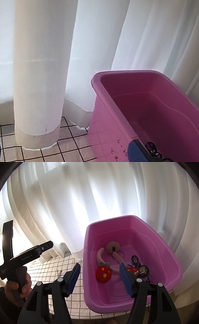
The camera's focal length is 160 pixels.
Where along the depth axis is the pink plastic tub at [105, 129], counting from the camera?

Close to 31.7cm.

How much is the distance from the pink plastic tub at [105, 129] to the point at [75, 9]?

Approximately 23.3cm.

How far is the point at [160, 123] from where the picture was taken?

Close to 45.2cm.

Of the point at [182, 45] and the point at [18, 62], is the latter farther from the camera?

Nope.

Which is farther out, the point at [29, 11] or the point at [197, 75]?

The point at [197, 75] is more distant.

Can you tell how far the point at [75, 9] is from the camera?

I'd estimate 23.4cm.

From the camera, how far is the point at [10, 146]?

That's 32.4cm.

